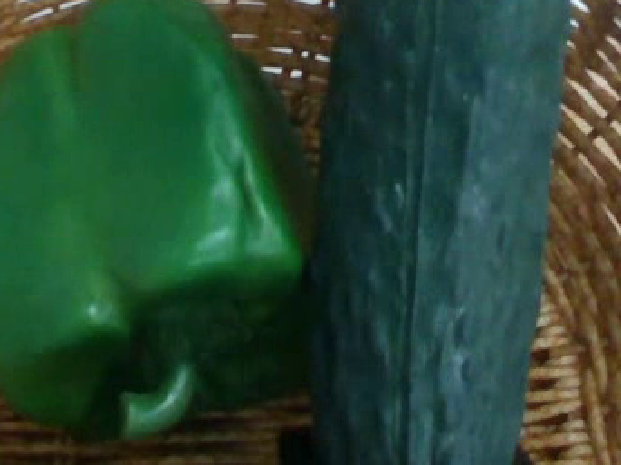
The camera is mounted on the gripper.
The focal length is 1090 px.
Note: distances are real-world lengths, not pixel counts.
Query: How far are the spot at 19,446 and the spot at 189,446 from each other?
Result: 3.9 cm
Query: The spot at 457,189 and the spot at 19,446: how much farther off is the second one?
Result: 10.1 cm
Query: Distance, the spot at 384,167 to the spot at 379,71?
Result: 1.2 cm
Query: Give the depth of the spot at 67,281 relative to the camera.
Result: 17.8 cm
